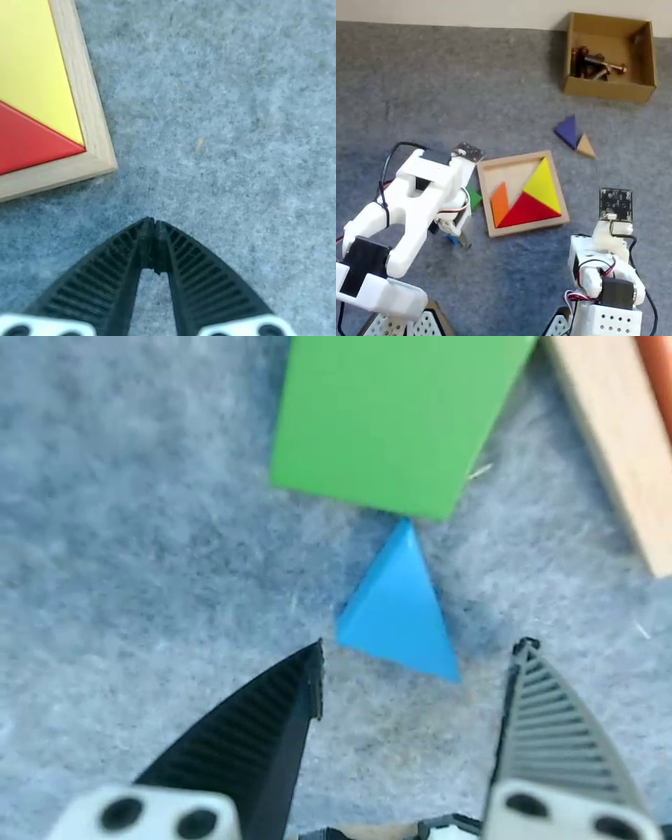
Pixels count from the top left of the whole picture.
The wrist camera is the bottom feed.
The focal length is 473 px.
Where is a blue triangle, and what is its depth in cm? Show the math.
Pixel: (397, 612)
Edge pixels: (337, 629), (436, 597)
Size in pixels = √((436 − 337)² + (629 − 597)²) = 104 px
Physical size ≈ 2.5 cm
Distance = focal length × physical size / size in pixels = 473 × 2.5 / 104 = 11.4 cm
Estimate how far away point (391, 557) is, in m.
0.100
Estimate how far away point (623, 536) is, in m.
0.103
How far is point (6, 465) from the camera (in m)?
0.096
